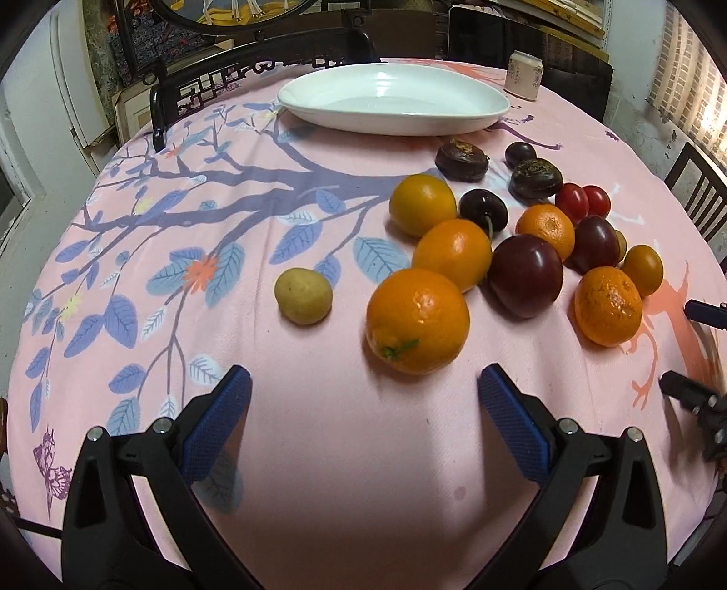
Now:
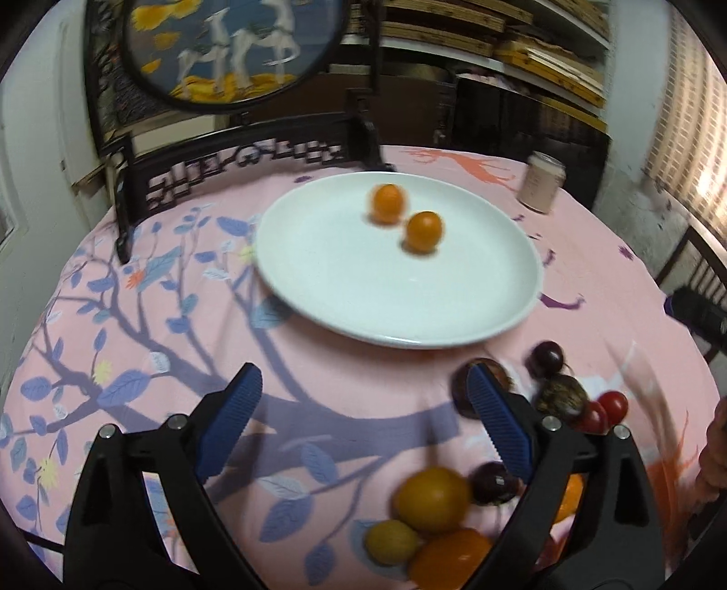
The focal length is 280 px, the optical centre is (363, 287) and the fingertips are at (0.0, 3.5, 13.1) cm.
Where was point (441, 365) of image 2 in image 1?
[428, 151]
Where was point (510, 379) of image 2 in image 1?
[487, 158]
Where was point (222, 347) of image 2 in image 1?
[252, 158]
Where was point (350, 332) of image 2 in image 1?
[354, 126]
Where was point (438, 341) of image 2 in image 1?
[423, 115]
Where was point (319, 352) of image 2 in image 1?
[330, 147]
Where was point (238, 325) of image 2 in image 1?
[266, 145]
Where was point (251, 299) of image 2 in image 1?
[275, 131]
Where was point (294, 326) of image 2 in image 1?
[310, 139]
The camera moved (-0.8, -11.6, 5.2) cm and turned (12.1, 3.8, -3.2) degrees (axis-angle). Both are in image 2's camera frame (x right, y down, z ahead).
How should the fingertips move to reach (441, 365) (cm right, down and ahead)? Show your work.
Match in image 1: (428, 151)
Lens distortion: too large to triangulate
Depth ≈ 17.9 cm
Right of the camera ≈ 5.3 cm
Down from the camera ≈ 5.3 cm
From the fingertips = (right, down, depth) − fingertips = (5.3, 5.3, 17.9) − (0.0, 3.5, 13.1) = (5.3, 1.8, 4.8) cm
Between the fingers? no
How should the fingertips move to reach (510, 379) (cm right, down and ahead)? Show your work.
Match in image 1: (487, 158)
Lens distortion: too large to triangulate
Depth ≈ 16.2 cm
Right of the camera ≈ 9.9 cm
Down from the camera ≈ 6.1 cm
From the fingertips = (right, down, depth) − fingertips = (9.9, 6.1, 16.2) − (0.0, 3.5, 13.1) = (9.9, 2.6, 3.1) cm
Between the fingers? no
